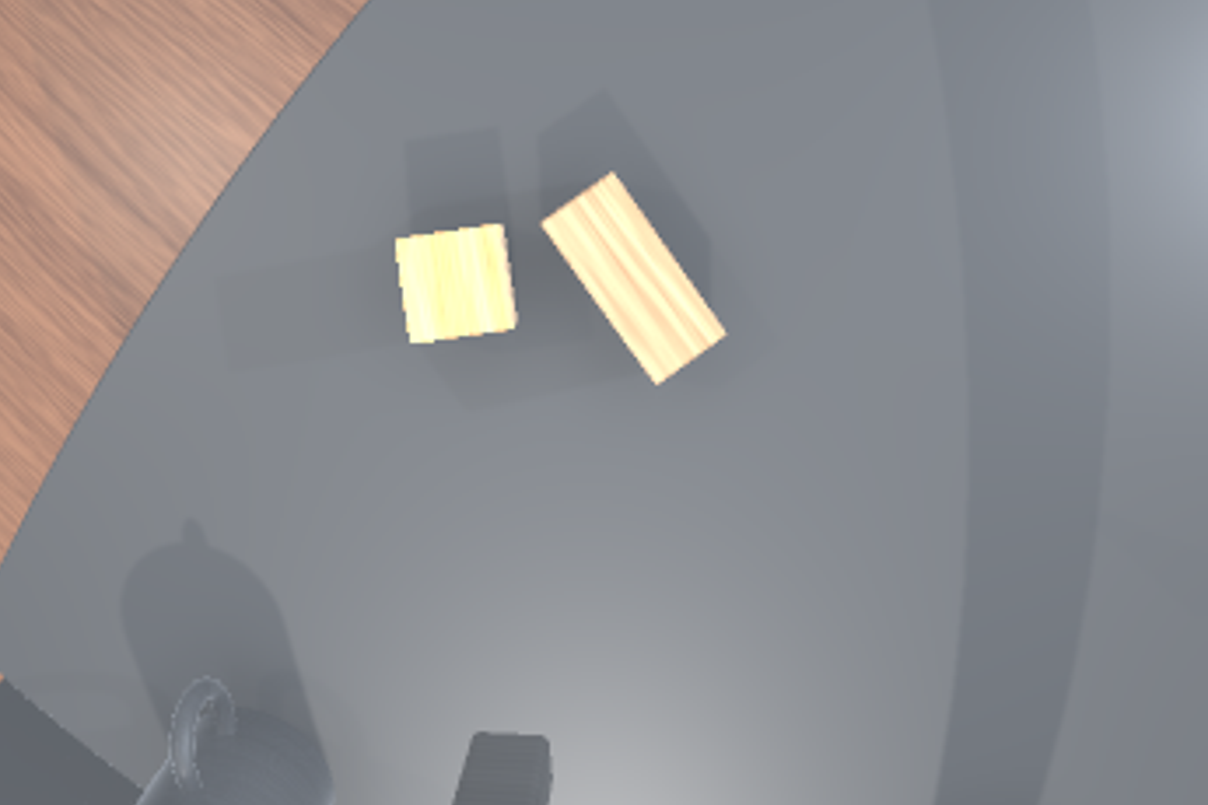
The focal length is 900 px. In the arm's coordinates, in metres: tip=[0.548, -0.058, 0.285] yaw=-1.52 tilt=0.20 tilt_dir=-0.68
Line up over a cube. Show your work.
Cube: at (456, 285)
Where the gripper would land: (649, 383)
Gap right in the image ≈ -0.078 m
Gap up in the image ≈ 0.045 m
Image right, in the arm's axes = (cos(yaw), sin(yaw)) = (cos(-1.52), sin(-1.52)) = (0.051, -0.999)
Image up, in the arm's axes = (-sin(yaw), cos(yaw)) = (0.999, 0.051)
Move = gap right * image right + gap up * image up = -0.078 * (0.051, -0.999) + 0.045 * (0.999, 0.051) = (0.041, 0.080) m
Target = tip + move = (0.548, -0.058) + (0.041, 0.080) = (0.589, 0.022) m
Distance to move = sqrt(0.041^2 + 0.080^2) = 0.090 m
Already lined up (within 0.02 m)? 0.090 >= 0.02, so no
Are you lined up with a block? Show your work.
Block: at (632, 278)
Where the gripper would land: (649, 383)
Gap right in the image ≈ -0.011 m
Gap up in the image ≈ 0.047 m
Image right, in the arm's axes = (cos(yaw), sin(yaw)) = (cos(-1.52), sin(-1.52)) = (0.051, -0.999)
Image up, in the arm's axes = (-sin(yaw), cos(yaw)) = (0.999, 0.051)
Move = gap right * image right + gap up * image up = -0.011 * (0.051, -0.999) + 0.047 * (0.999, 0.051) = (0.046, 0.013) m
Target = tip + move = (0.548, -0.058) + (0.046, 0.013) = (0.594, -0.045) m
Distance to move = sqrt(0.046^2 + 0.013^2) = 0.048 m
Lined up (within 0.02 m)? 0.048 >= 0.02, so no
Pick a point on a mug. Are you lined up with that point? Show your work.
Mug: at (236, 792)
Where the gripper would land: (649, 383)
Gap right in the image ≈ -0.184 m
Gap up in the image ≈ -0.163 m
Image right, in the arm's axes = (cos(yaw), sin(yaw)) = (cos(-1.52), sin(-1.52)) = (0.051, -0.999)
Image up, in the arm's axes = (-sin(yaw), cos(yaw)) = (0.999, 0.051)
Move = gap right * image right + gap up * image up = -0.184 * (0.051, -0.999) + (-0.163) * (0.999, 0.051) = (-0.172, 0.176) m
Target = tip + move = (0.548, -0.058) + (-0.172, 0.176) = (0.376, 0.118) m
Distance to move = sqrt((-0.172)^2 + 0.176^2) = 0.246 m
Lined up (within 0.02 m)? 0.246 >= 0.02, so no
